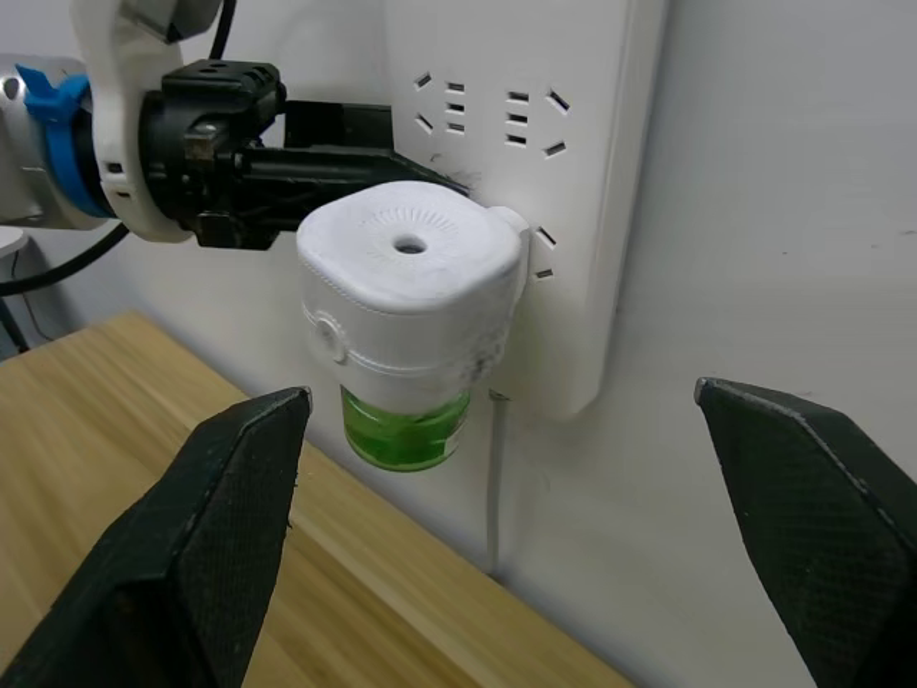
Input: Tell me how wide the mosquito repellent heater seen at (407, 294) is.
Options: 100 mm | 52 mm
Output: 52 mm
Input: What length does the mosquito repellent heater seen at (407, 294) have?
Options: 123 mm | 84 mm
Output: 84 mm
